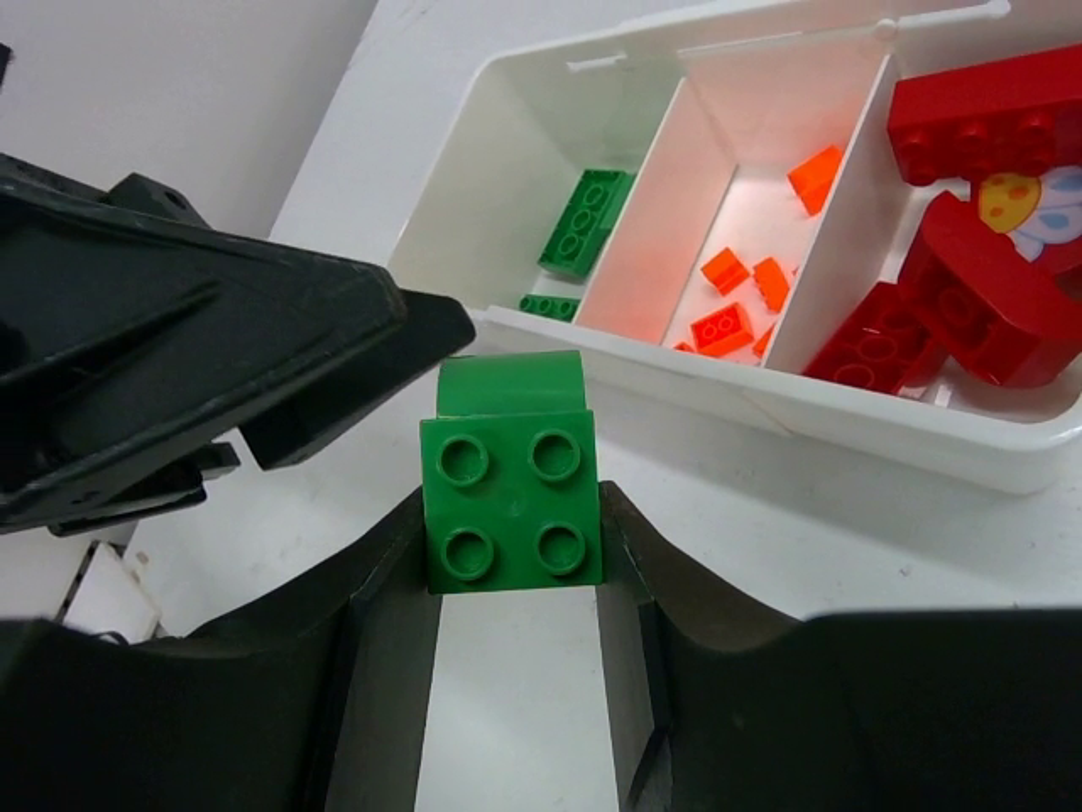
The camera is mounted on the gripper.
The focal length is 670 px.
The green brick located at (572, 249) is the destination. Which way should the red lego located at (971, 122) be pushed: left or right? left
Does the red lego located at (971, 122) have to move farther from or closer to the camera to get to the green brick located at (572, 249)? farther
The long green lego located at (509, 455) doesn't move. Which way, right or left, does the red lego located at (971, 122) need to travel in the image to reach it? left
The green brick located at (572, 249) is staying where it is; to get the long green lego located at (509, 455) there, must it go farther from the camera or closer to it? farther
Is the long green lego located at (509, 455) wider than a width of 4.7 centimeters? no
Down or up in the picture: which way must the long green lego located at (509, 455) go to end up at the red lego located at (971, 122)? up
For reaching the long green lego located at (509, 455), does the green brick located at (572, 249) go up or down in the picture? down
